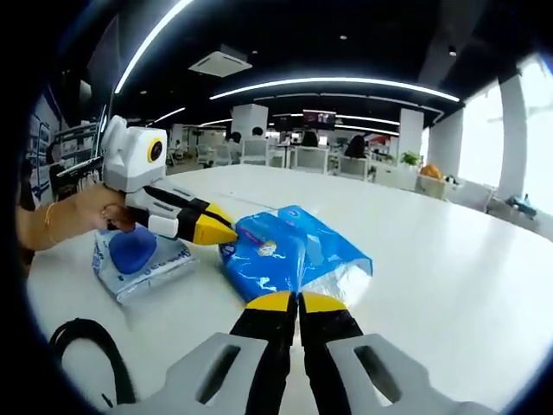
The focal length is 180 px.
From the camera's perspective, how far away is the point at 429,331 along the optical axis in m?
0.110

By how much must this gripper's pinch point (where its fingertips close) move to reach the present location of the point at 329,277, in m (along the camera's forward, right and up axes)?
(0.023, 0.020, -0.003)

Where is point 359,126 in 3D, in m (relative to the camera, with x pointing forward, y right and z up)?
(4.638, 1.884, 2.398)

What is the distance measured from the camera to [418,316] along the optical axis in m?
0.131

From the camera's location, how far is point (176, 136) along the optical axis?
14.658 feet

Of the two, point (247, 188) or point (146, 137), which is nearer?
point (146, 137)

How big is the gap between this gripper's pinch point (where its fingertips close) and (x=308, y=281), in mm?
17

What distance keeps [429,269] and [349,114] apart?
5.404 meters

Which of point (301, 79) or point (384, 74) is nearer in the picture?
point (384, 74)

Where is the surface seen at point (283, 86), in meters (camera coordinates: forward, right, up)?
(3.862, -0.258, 3.137)

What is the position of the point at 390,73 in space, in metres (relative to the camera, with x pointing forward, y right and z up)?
(2.502, 1.898, 2.699)

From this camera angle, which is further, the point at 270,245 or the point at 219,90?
the point at 219,90

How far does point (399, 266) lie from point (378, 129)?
5.423 metres

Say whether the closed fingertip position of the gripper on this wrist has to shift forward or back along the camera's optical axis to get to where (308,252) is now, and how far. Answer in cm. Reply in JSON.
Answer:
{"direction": "forward", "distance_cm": 3.0}

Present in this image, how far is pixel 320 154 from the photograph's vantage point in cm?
243.5

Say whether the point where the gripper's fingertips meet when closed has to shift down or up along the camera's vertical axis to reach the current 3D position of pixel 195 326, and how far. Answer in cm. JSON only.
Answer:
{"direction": "down", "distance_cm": 4.2}

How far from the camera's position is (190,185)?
22.13 inches

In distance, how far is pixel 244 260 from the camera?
0.167m

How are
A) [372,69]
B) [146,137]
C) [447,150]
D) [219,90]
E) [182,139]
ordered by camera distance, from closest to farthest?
[146,137]
[372,69]
[447,150]
[219,90]
[182,139]

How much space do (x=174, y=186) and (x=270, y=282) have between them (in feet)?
0.552

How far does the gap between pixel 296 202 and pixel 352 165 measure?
238.0 centimetres

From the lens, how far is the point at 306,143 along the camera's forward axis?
102.85 inches

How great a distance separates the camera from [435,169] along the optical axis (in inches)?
90.49

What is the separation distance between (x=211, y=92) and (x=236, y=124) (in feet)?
4.035

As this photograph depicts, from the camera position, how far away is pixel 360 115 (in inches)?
178.09

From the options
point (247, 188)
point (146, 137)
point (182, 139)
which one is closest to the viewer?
point (146, 137)

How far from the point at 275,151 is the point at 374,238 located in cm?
352.8
